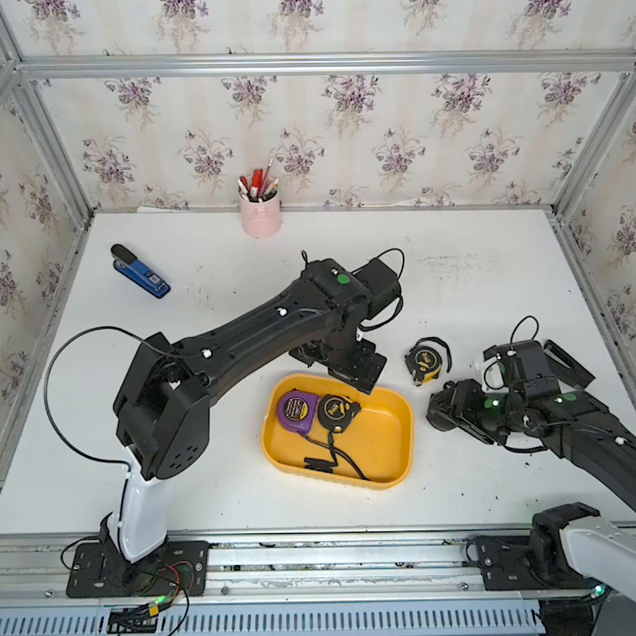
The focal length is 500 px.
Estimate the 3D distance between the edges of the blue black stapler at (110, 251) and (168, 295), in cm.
16.0
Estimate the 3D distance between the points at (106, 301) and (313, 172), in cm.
55.0
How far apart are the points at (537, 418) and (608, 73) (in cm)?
75.6
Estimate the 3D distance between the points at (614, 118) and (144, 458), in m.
1.096
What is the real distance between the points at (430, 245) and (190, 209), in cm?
59.4
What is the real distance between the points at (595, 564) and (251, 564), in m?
0.468
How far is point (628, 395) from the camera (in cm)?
94.9
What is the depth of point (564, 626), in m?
0.719
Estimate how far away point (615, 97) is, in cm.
103.2
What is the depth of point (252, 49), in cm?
97.4
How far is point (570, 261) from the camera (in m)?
1.159
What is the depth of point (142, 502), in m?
0.559
